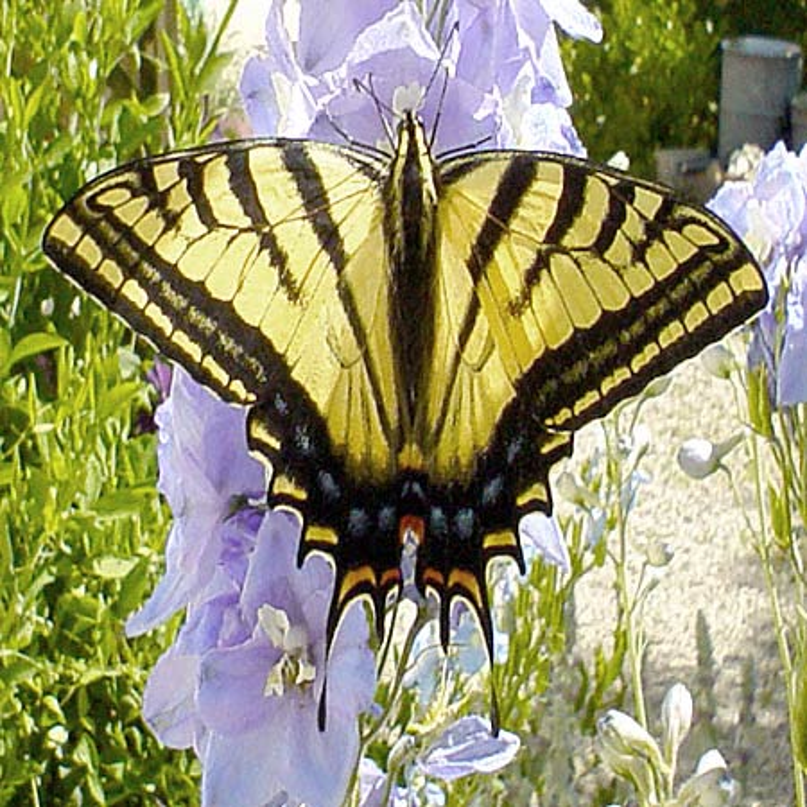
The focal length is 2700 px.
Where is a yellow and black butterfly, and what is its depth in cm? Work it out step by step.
Location: (409, 323)
Edges: (49, 253), (759, 307)
Apparent size = √((759 - 49)² + (307 - 253)²) = 712 px
Real size ≈ 8.9 cm
Distance = focal length · real size / apparent size = 2700 · 8.9 / 712 = 33.8 cm
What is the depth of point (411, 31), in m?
0.342
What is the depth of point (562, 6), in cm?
36.8
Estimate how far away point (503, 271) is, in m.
0.339
